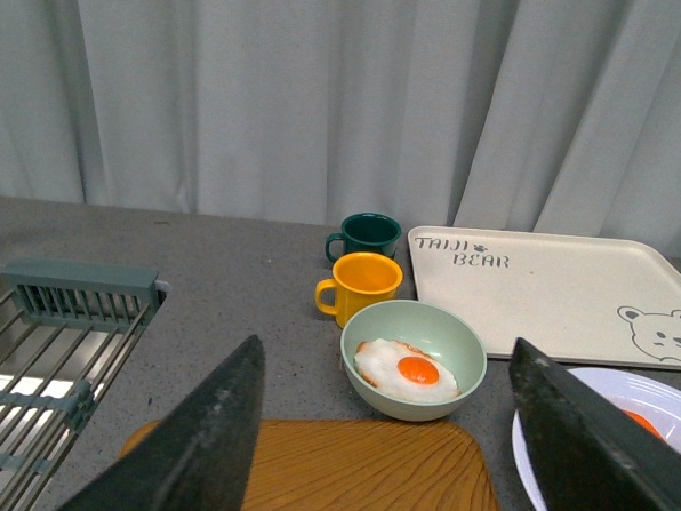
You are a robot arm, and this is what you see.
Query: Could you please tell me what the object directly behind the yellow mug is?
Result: A dark green mug
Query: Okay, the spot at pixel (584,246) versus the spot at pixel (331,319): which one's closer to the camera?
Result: spot at pixel (331,319)
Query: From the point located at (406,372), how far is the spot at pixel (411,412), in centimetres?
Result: 5.9
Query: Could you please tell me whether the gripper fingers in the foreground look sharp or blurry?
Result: The gripper fingers in the foreground look blurry.
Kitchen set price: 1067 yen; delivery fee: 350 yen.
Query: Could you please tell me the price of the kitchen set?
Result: 1067 yen
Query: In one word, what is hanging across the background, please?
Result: Curtain
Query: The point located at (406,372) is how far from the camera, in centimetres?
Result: 43.3
